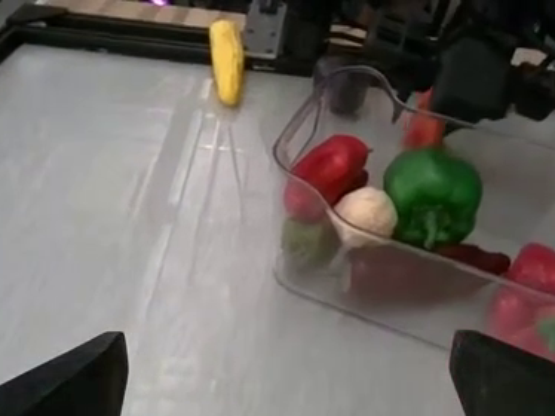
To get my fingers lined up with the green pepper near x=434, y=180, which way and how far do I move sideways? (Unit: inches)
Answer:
4.8 in to the right
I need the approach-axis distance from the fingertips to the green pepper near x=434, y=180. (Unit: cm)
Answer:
24.0 cm
